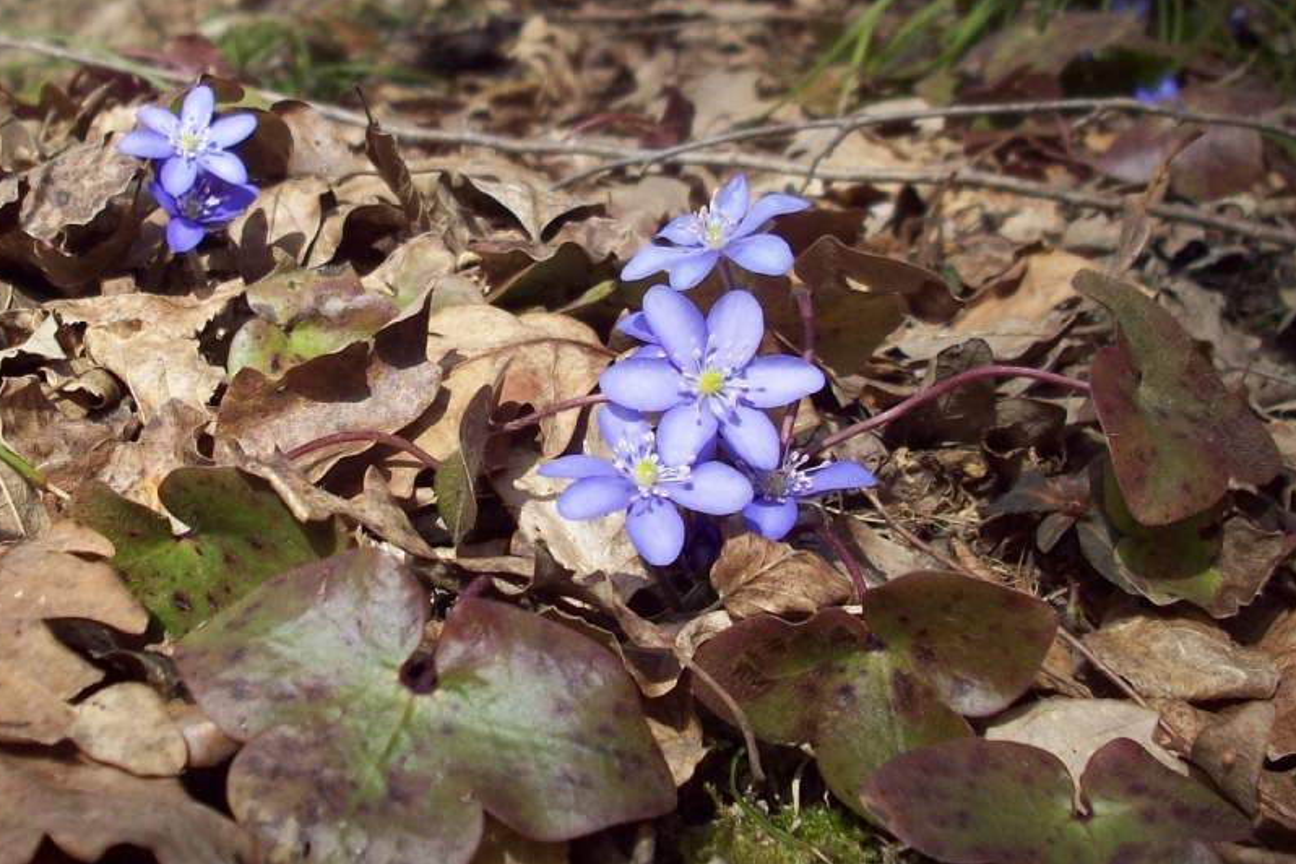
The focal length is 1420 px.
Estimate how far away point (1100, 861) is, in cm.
18.5
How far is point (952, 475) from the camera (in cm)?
25.4
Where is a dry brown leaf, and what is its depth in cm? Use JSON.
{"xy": [101, 825], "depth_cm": 16.3}
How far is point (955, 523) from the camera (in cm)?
24.6
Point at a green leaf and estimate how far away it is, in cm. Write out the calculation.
Pixel: (411, 736)
Endpoints: (195, 699), (660, 760)
Size in the image = sqrt((660 - 195)^2 + (760 - 699)^2) = 469 px
Real size ≈ 6.0 cm
Distance = focal length * real size / size in the image = 1420 * 6.0 / 469 = 18.2 cm
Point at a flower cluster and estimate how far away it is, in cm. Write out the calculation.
Pixel: (702, 393)
Endpoints: (668, 564), (739, 177)
Size in the image = sqrt((739 - 668)^2 + (564 - 177)^2) = 393 px
Real size ≈ 5.5 cm
Distance = focal length * real size / size in the image = 1420 * 5.5 / 393 = 19.9 cm
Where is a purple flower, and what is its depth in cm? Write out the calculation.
Pixel: (710, 379)
Endpoints: (606, 366), (794, 401)
Size in the image = sqrt((794 - 606)^2 + (401 - 366)^2) = 191 px
Real size ≈ 2.7 cm
Distance = focal length * real size / size in the image = 1420 * 2.7 / 191 = 20.1 cm
